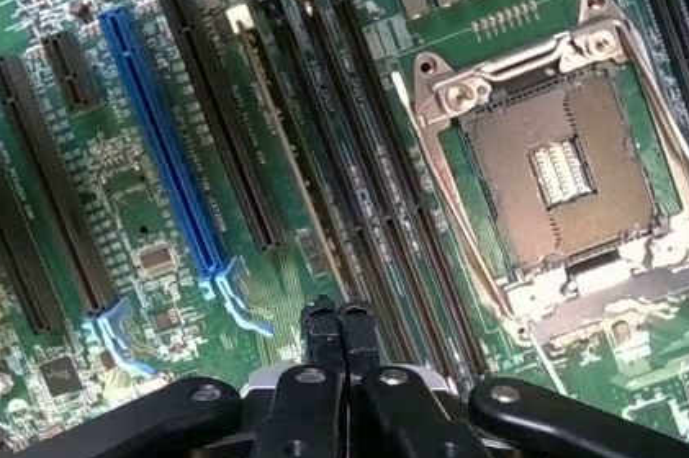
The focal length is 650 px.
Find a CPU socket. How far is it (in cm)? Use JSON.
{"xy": [565, 170], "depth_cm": 20.7}
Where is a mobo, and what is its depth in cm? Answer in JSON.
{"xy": [139, 188], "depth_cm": 21.6}
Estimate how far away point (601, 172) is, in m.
0.21
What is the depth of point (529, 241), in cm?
20.8
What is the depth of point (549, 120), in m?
0.20
